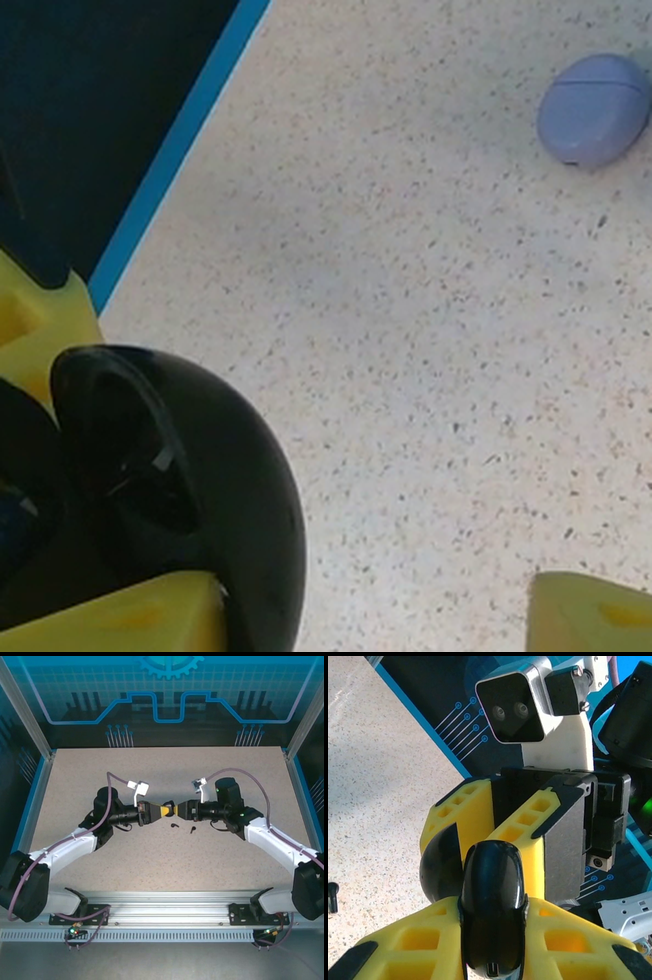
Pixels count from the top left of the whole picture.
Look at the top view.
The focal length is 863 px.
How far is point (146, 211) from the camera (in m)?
0.707
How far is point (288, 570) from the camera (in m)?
0.091
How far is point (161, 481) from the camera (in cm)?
8.8
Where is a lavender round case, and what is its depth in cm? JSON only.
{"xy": [596, 111], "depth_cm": 34.8}
